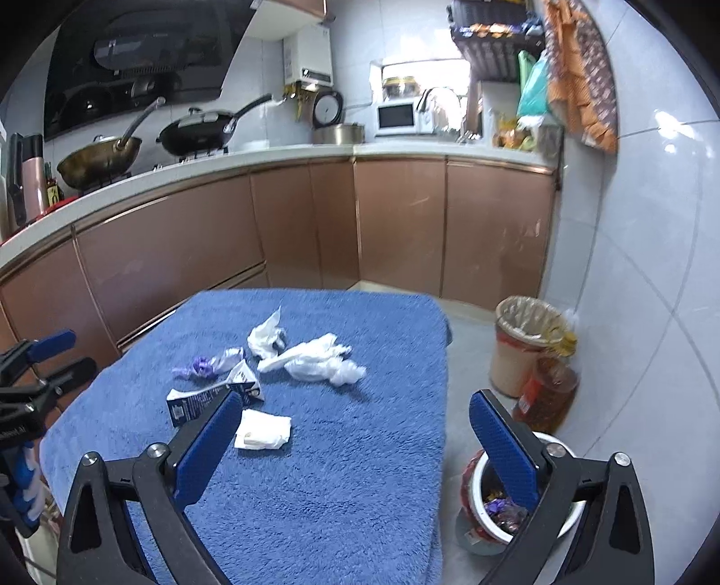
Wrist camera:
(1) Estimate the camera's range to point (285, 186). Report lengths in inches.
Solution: 35.5 inches.
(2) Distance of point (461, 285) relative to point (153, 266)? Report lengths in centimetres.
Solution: I'd say 119.0 centimetres.
